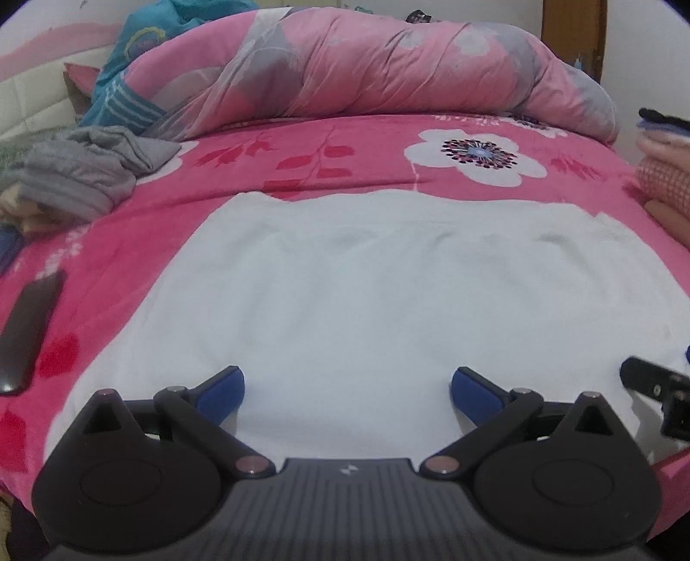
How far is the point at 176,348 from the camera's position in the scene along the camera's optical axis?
0.537 feet

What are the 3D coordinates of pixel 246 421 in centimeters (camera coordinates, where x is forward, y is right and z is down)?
(13.5, -4.7, 5.9)

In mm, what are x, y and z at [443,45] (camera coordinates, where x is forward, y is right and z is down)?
(527, 212, -547)

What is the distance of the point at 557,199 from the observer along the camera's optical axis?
14.41 inches

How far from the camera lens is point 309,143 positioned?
489 millimetres

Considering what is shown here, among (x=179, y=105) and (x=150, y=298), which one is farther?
(x=179, y=105)

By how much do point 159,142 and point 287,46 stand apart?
0.305m

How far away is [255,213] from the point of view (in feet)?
0.921

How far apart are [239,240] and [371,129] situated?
40.3 cm

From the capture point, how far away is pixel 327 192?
1.170 ft

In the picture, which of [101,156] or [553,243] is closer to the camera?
[553,243]

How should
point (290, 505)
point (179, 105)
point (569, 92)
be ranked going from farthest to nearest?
point (569, 92)
point (179, 105)
point (290, 505)

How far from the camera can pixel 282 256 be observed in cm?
23.4

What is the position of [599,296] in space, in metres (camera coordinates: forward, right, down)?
(0.194, 0.196, 0.002)

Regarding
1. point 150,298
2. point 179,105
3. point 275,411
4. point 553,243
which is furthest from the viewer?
point 179,105

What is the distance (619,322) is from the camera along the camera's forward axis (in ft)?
0.564

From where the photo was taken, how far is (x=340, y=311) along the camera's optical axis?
194 millimetres

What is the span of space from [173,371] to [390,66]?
2.143 feet

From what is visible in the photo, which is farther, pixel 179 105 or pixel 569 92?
pixel 569 92

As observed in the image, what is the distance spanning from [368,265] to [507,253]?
11.4cm

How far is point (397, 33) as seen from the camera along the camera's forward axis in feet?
1.706

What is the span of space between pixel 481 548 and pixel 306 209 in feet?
0.932

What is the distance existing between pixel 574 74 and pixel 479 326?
1.031 m
